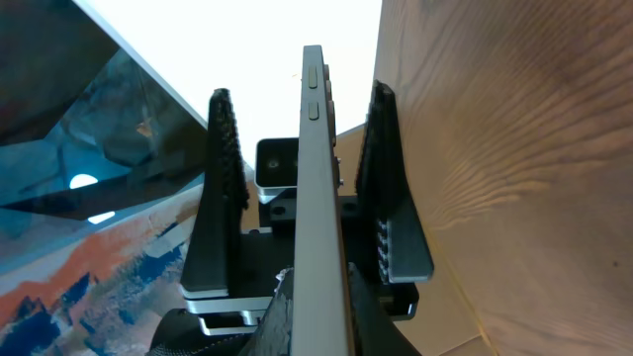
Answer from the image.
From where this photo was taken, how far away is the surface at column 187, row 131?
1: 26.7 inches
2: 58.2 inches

1

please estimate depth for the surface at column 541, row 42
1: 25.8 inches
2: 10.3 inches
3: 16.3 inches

2

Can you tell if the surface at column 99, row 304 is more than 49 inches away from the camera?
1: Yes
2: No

2

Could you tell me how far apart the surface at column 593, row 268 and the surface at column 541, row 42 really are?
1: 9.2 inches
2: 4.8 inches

1

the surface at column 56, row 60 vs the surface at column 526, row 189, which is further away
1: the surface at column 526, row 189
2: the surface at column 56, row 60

2

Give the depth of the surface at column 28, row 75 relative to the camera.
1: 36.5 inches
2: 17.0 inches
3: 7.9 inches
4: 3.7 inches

2

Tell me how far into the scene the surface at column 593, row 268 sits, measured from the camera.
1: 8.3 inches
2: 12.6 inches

2

